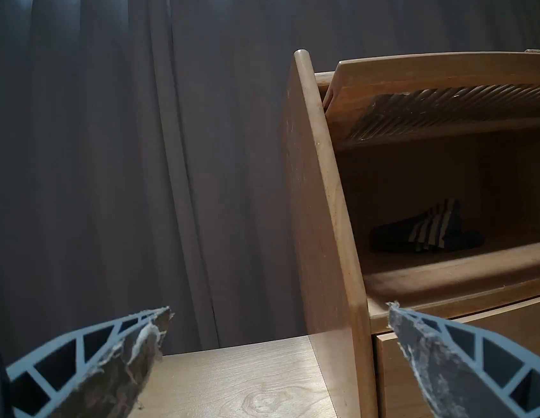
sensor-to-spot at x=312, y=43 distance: 114.3 centimetres
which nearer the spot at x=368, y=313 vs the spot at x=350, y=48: the spot at x=368, y=313
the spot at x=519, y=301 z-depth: 21.1 centimetres
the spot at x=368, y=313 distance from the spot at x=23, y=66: 146.9 centimetres
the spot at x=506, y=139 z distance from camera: 50.0 centimetres
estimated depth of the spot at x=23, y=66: 106.6 centimetres
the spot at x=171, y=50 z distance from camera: 110.7 centimetres
